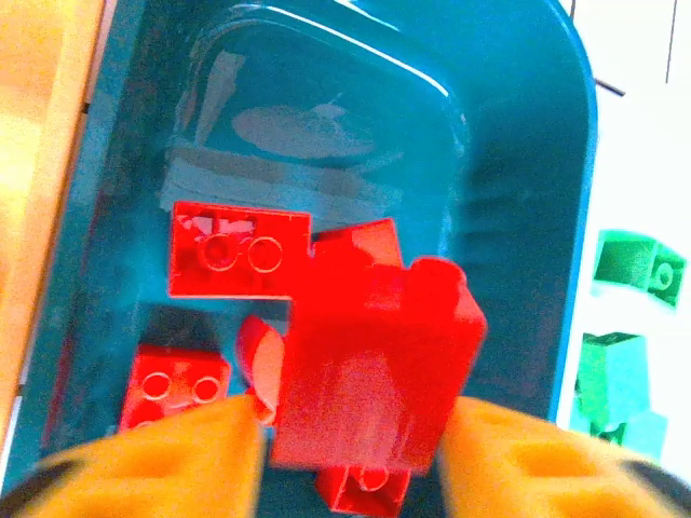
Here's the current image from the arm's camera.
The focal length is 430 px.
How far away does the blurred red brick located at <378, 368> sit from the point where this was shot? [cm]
7.7 cm

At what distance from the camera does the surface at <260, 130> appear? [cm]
17.2 cm

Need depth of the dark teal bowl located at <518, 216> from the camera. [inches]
7.3 in

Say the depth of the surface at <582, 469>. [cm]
6.9 cm

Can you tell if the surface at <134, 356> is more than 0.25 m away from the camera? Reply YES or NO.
NO

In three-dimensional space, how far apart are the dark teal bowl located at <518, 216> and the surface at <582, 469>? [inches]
5.2 in

